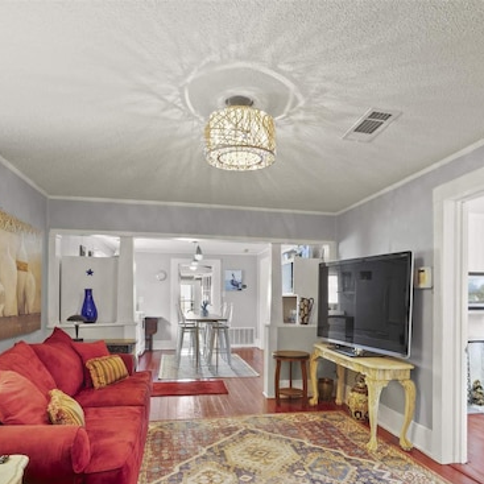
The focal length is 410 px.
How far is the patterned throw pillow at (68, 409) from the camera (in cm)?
214.5
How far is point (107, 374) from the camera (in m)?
3.48
